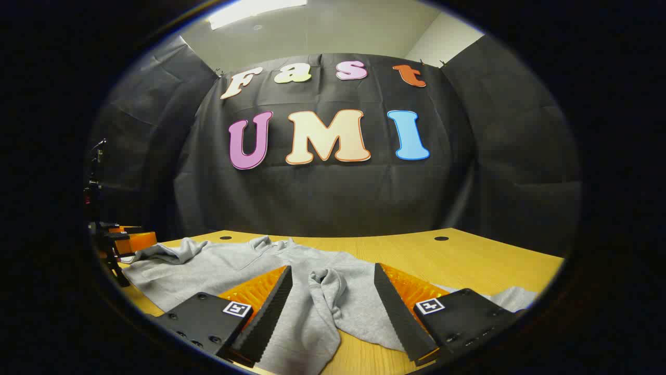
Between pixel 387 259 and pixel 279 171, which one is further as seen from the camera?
pixel 279 171

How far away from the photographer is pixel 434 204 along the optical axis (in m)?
0.650

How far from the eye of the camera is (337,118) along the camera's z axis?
2.297ft

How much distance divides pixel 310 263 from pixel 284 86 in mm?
961

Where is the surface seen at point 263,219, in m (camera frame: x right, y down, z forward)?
(-0.322, 0.138, 0.700)

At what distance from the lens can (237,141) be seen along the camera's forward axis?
726 mm

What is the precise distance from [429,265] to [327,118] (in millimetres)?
755

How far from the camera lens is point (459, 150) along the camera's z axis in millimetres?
648

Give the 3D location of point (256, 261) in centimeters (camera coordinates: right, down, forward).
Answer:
(-18.7, 19.0, 33.7)

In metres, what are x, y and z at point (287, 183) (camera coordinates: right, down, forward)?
(-0.202, -0.045, 0.696)

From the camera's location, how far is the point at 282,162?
2.300 ft

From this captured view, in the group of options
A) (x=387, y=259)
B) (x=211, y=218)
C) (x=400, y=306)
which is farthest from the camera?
(x=211, y=218)

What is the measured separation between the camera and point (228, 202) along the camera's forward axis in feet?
2.345

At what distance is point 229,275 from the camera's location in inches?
9.48

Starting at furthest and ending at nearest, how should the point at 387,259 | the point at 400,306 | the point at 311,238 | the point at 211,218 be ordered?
the point at 211,218, the point at 311,238, the point at 387,259, the point at 400,306

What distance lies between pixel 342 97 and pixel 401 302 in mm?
891

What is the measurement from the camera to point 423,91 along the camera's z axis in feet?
2.251

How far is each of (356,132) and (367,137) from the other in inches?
2.25

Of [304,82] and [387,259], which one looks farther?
[304,82]

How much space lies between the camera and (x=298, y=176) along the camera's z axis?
0.694 metres

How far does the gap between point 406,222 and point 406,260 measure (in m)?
0.325

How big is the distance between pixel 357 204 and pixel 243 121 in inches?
30.38
